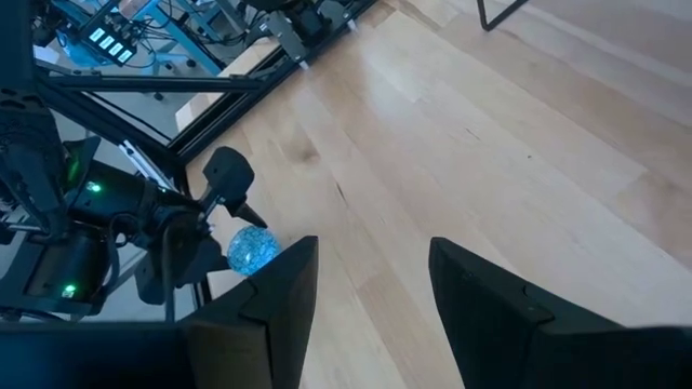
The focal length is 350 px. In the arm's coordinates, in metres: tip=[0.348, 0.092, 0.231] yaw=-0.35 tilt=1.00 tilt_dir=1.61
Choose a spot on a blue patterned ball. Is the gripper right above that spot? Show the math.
Blue patterned ball: at (253, 247)
Going straight down, the gripper lands at: (505, 343)
Error right in the picture ≈ -0.237 m
Error up in the picture ≈ 0.109 m
Picture right, in the arm's axes = (cos(yaw), sin(yaw)) = (cos(-0.35), sin(-0.35)) = (0.939, -0.343)
Picture up, in the arm's axes = (-sin(yaw), cos(yaw)) = (0.343, 0.939)
Move = error right × picture right + error up × picture up = -0.237 × (0.939, -0.343) + 0.109 × (0.343, 0.939) = (-0.185, 0.184) m
New position = tip + move = (0.348, 0.092) + (-0.185, 0.184) = (0.163, 0.276) m
Length of the move = √((-0.185)² + 0.184²) = 0.261 m
Lined up (within 0.02 m)? 0.261 ≥ 0.02, so no
